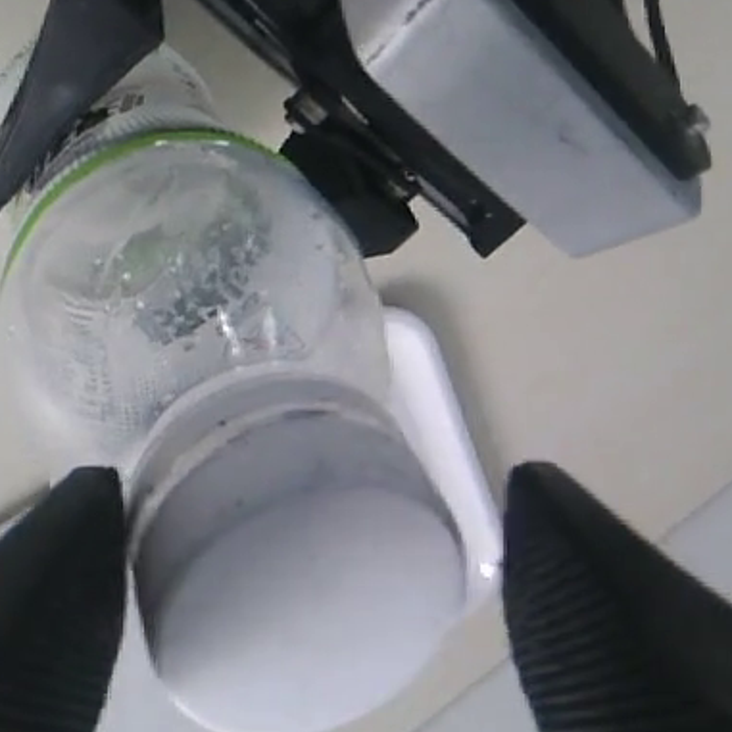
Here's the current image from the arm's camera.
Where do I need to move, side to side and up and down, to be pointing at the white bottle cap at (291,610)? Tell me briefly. Slide 0.4 centimeters left and 0.3 centimeters down.
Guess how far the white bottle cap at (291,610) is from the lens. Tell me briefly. Close to 11.2 centimeters.
